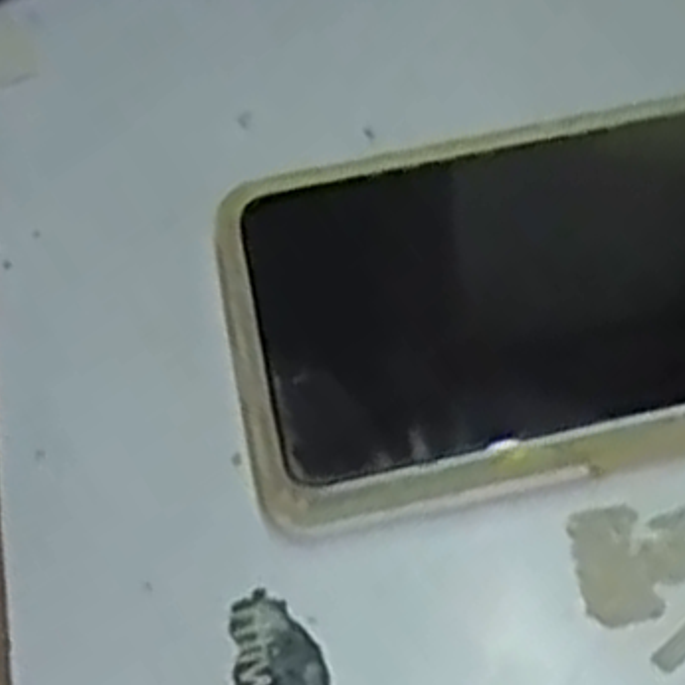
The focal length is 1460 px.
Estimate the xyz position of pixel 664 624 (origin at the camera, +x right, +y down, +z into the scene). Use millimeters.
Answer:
(61, 53, 278)

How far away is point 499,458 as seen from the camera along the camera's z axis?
0.286 m

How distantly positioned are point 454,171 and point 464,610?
100 mm

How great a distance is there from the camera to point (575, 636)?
278 millimetres

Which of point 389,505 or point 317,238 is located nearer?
point 389,505

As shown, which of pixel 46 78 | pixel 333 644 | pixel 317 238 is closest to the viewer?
pixel 333 644

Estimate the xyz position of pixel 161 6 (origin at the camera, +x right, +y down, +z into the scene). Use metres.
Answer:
(-0.047, -0.086, 0.376)

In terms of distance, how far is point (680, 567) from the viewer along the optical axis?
0.283 meters

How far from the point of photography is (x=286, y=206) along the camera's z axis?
0.323 metres

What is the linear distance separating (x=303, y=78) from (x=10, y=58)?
7.3 centimetres

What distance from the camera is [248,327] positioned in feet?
1.015

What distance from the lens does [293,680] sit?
0.280m

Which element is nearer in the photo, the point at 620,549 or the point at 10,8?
the point at 620,549

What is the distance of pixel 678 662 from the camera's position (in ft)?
0.899

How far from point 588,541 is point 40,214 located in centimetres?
15.0

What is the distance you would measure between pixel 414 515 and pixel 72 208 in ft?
0.390

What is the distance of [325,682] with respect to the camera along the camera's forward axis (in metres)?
0.279

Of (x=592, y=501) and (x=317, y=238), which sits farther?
(x=317, y=238)

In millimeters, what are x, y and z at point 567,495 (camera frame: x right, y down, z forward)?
(44, 30, 288)

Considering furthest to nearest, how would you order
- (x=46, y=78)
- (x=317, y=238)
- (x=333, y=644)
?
(x=46, y=78) → (x=317, y=238) → (x=333, y=644)

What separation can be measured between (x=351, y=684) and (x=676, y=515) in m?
0.070

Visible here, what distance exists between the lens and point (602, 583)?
11.10 inches
